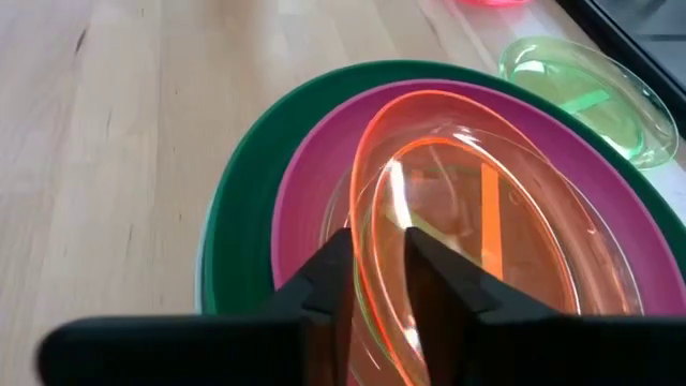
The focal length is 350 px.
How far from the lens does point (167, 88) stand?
23.3 cm

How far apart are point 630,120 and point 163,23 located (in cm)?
40.6

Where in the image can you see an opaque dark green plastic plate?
(241, 182)

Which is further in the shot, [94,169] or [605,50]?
[605,50]

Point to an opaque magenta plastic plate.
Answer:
(323, 193)

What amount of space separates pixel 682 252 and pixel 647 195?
3.3 cm

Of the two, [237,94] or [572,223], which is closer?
[572,223]

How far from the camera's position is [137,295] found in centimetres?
16.1

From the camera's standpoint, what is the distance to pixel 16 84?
0.213 metres

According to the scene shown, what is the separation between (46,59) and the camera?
0.228 meters

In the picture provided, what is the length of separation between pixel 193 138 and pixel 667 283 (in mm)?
260

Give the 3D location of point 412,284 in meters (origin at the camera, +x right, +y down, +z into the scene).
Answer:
(0.019, 0.025, 0.094)

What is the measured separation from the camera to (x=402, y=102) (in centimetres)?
18.1

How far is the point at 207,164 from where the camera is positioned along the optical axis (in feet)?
0.676

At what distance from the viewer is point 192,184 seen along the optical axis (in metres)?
0.197

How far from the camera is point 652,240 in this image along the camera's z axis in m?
0.170

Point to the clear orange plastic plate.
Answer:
(472, 229)

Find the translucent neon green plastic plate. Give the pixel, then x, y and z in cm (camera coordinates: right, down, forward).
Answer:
[590,90], at (23.3, -9.7, 32.4)

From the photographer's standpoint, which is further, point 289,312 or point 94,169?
point 94,169

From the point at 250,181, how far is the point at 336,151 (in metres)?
0.043

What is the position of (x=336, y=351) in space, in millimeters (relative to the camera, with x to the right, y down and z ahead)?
(-1, 31, 69)
